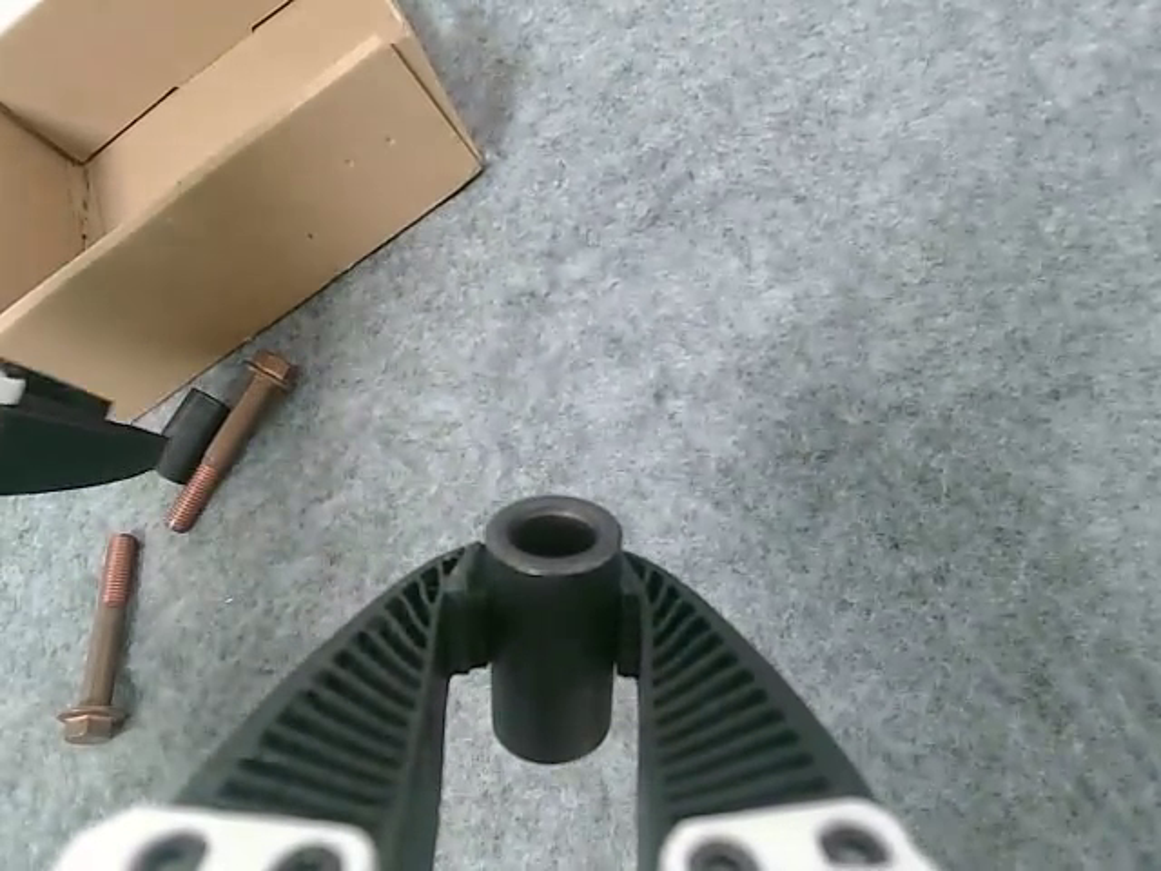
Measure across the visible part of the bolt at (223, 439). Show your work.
True size ≈ 7.3 cm
Endpoints: (167, 520), (281, 358)
Size in pixels = sqrt((281 - 167)^2 + (520 - 358)^2) = 198 px
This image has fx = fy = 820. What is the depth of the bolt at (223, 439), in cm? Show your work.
Depth = focal length * true size / size in pixels = 820 * 7.3 / 198 = 30.2 cm
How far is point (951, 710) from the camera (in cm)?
19.8
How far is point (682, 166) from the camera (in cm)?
28.8
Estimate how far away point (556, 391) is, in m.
0.272
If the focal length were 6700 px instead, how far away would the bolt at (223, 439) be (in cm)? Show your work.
Depth = focal length * true size / size in pixels = 6700 * 7.3 / 198 = 247.0 cm
